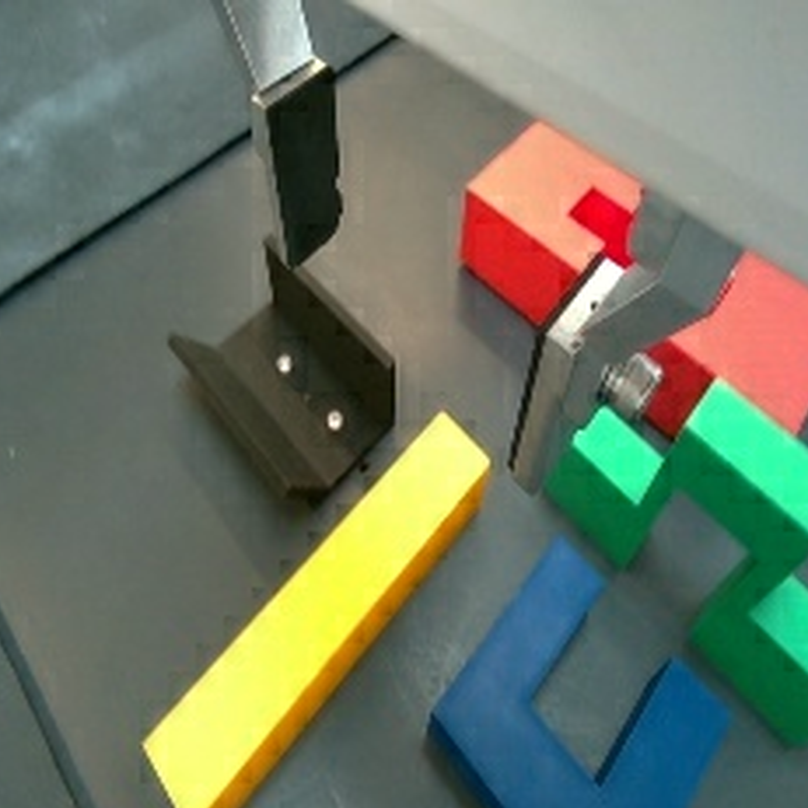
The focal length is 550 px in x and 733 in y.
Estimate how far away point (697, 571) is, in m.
0.315
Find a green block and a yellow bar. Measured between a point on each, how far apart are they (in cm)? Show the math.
Green block: at (764, 631), depth ~ 25.4 cm
Yellow bar: at (211, 753), depth ~ 23.9 cm
Gap in the image plane ~ 25.8 cm
Depth gap = 25.4 - 23.9 = 1.5 cm
Total distance = sqrt(gap in the image plane**2 + depth gap**2) = sqrt(25.8**2 + 1.5**2) = 25.8 cm
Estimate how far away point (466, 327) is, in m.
0.396
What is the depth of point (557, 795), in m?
0.238
